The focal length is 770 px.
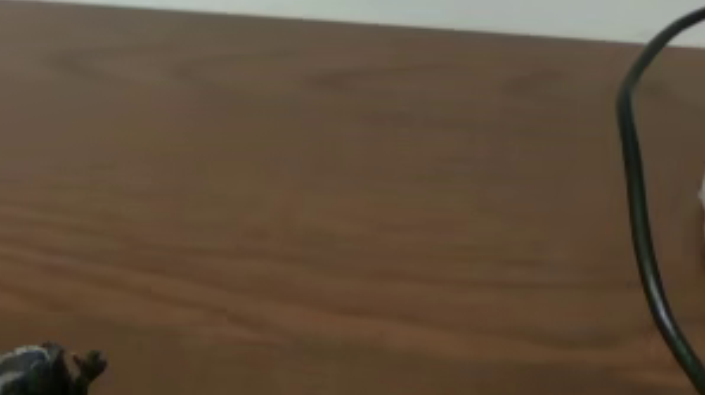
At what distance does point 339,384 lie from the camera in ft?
1.044

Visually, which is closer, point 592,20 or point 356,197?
point 356,197

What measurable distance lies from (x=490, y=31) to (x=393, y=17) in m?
0.080

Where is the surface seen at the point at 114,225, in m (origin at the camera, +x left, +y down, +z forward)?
(0.120, 0.013, 0.413)

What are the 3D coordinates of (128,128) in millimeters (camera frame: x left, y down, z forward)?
(137, -44, 496)

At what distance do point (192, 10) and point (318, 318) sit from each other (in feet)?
1.271

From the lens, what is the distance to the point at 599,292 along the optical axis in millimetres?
351

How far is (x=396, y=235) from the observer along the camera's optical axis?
15.55 inches

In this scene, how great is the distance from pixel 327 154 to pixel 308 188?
0.114ft

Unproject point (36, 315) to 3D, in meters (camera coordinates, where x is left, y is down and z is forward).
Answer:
(0.137, 0.051, 0.362)

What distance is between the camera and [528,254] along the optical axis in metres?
0.376

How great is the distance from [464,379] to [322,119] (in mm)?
228

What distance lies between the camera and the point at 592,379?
1.018 feet

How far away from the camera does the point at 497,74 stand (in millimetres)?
537

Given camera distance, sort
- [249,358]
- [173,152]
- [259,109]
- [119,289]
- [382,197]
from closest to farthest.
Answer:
[249,358]
[119,289]
[382,197]
[173,152]
[259,109]

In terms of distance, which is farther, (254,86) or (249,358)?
(254,86)

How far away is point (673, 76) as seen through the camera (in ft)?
1.728

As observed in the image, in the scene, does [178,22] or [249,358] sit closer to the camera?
[249,358]

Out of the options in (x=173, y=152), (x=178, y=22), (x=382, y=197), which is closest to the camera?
(x=382, y=197)

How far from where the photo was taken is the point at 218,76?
552 mm

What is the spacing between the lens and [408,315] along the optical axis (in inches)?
13.71

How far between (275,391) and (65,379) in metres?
0.230

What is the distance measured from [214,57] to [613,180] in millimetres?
306
